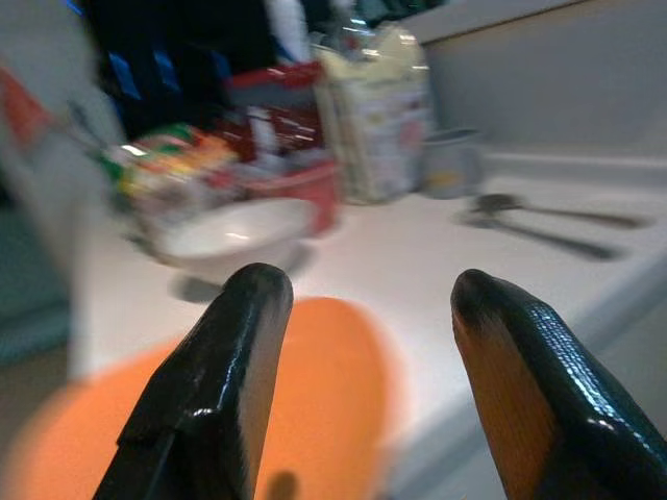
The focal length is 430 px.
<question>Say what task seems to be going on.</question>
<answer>The gripper is open and moving over a cluttered kitchen counter, perhaps to pick something up, but the exact task isn't clear.</answer>
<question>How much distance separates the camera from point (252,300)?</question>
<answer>approx. 0.079m</answer>
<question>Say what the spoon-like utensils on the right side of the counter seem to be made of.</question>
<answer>Metal</answer>
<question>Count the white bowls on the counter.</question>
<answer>One</answer>
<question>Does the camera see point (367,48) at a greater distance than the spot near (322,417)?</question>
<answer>yes</answer>
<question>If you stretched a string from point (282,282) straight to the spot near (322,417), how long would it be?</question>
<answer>approx. 0.168m</answer>
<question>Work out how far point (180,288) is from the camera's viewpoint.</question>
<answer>approx. 0.467m</answer>
